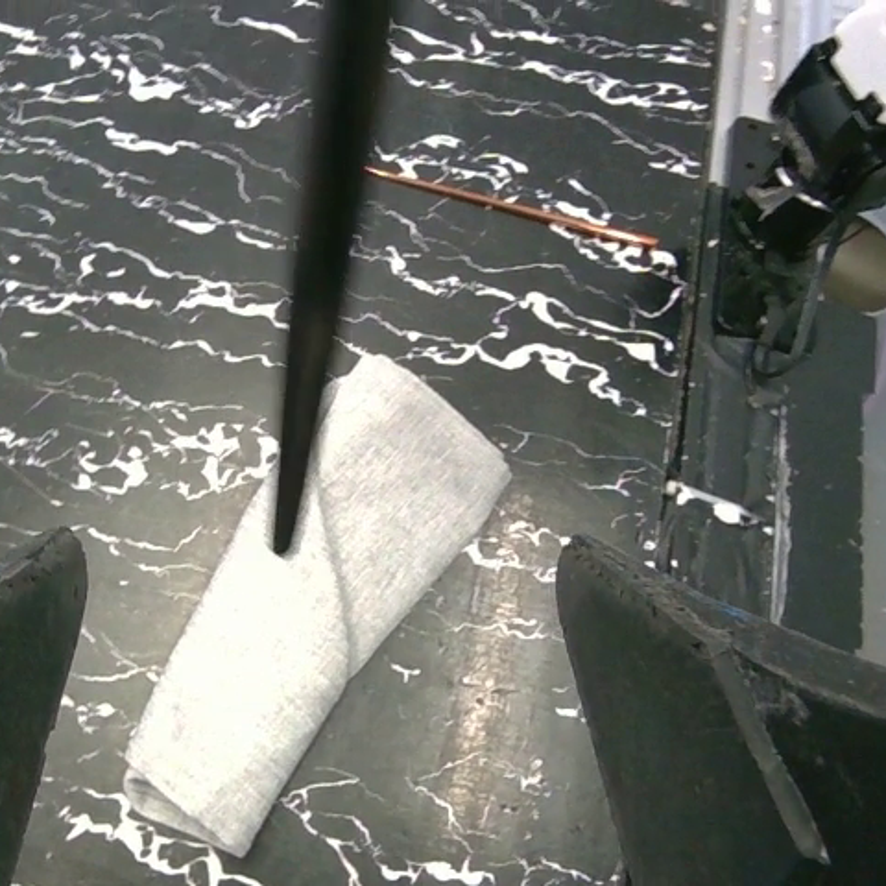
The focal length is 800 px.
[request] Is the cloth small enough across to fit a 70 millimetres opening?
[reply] no
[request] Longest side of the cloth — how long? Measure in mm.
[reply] about 275 millimetres
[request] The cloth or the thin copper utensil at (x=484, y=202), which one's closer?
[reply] the cloth
